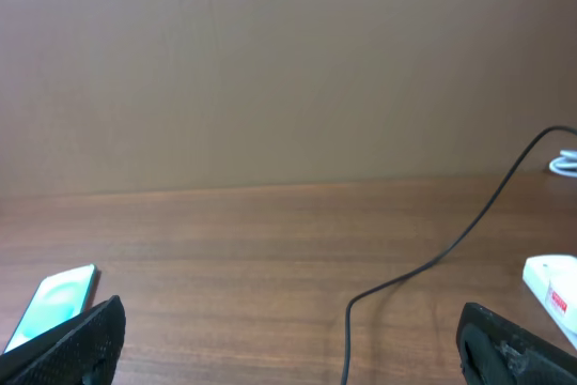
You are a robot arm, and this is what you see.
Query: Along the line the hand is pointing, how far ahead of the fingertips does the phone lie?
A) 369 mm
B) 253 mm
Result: B) 253 mm
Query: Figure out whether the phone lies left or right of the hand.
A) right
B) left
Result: B) left
